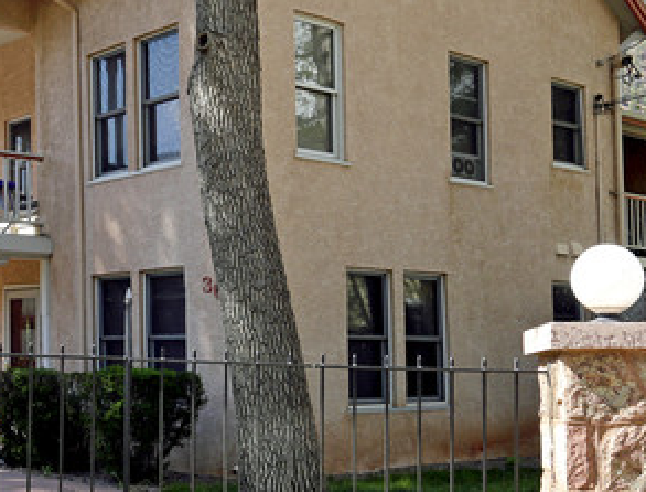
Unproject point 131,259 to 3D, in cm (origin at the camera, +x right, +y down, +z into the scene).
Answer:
(-232, 16, 1514)

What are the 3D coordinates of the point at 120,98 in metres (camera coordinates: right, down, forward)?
(-2.57, -1.87, 15.70)

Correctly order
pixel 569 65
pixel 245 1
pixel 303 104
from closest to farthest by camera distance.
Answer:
pixel 245 1
pixel 303 104
pixel 569 65

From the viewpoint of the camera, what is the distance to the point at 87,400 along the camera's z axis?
43.4 feet

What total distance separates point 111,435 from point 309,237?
332cm

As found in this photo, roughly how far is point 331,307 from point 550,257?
14.8 ft

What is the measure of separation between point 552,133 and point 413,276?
148 inches

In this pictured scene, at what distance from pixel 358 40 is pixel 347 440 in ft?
15.8

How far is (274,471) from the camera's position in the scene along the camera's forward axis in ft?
28.5

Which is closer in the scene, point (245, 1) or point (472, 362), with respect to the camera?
point (245, 1)

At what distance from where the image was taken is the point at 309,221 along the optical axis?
14.6 m

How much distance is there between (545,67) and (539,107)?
0.66 meters

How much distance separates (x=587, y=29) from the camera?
1909cm

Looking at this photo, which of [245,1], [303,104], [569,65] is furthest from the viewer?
[569,65]

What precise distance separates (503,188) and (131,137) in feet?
17.3

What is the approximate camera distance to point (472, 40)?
16.9 metres

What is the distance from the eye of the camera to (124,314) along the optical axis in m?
15.4

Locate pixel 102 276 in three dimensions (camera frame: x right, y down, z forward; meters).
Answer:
(-2.76, 0.38, 15.69)

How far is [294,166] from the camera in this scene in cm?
1442

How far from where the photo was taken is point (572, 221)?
1850cm

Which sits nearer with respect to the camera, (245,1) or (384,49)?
(245,1)

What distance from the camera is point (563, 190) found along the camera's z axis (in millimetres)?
18412

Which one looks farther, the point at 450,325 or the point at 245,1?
the point at 450,325
